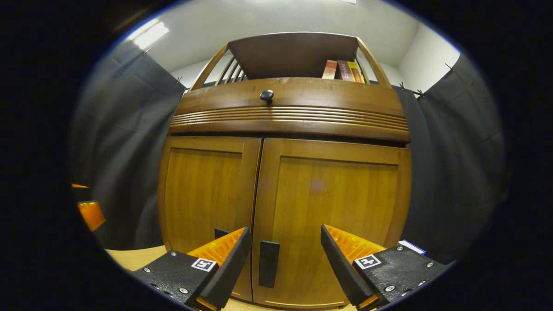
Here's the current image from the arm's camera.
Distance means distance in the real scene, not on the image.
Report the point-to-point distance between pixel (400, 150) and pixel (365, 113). It comes to 0.104 m.
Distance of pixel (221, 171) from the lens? Estimated at 0.270 m.
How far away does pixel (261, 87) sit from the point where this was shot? Depth: 0.295 m.
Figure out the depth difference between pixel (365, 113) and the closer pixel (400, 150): Around 0.034 m deeper.
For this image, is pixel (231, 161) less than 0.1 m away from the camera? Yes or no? no
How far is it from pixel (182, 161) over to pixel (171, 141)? About 0.078 m, straight-line.
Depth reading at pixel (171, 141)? I'd estimate 0.306 m.
